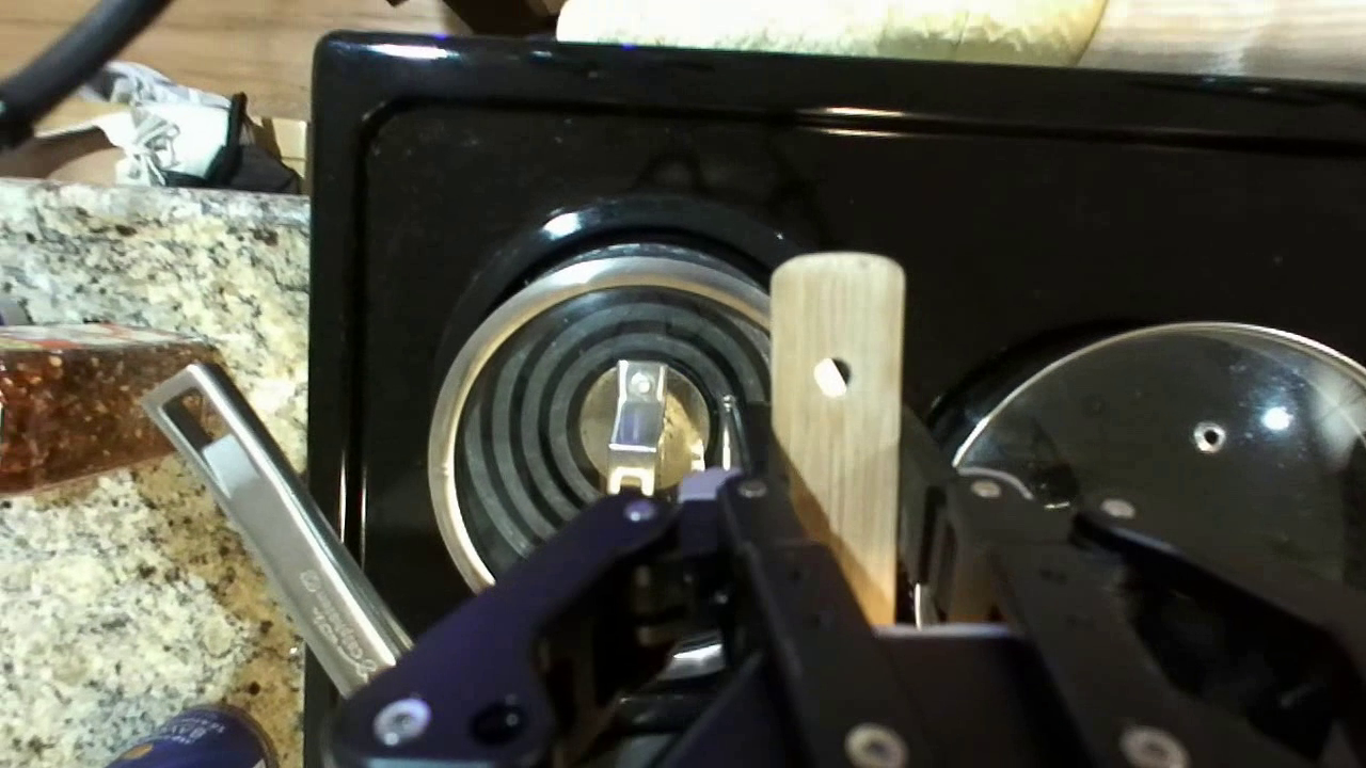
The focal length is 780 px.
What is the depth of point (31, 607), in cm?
41.0
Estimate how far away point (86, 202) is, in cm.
38.6
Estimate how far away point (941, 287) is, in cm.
32.3
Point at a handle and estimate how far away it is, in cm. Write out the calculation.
Position in the image: (353, 633)
Edge pixels: (248, 544), (312, 500)
Size in the image = sqrt((312 - 248)**2 + (544 - 500)**2) = 78 px
True size ~ 2.2 cm
Distance = focal length * true size / size in the image = 780 * 2.2 / 78 = 22.0 cm
